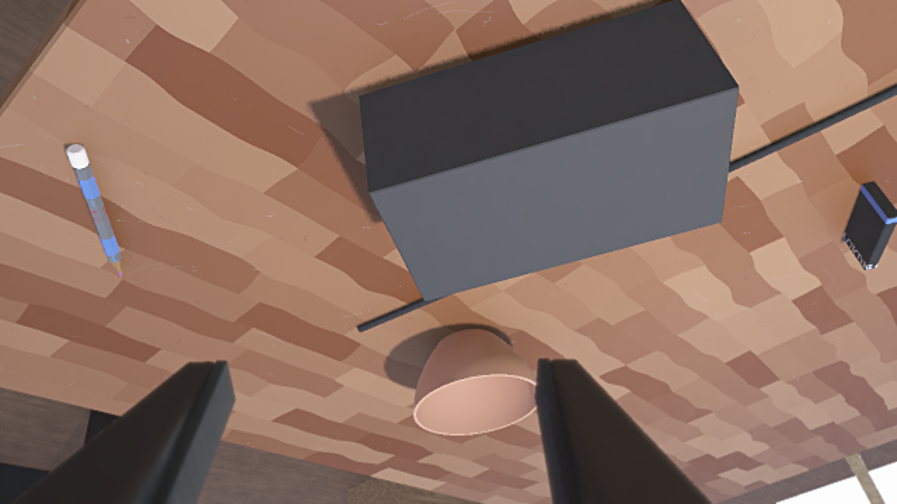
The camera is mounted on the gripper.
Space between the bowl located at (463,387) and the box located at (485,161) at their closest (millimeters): 144
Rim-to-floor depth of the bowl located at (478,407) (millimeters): 57
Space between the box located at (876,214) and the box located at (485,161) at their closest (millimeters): 185
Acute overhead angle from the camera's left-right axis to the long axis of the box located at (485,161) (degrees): 14
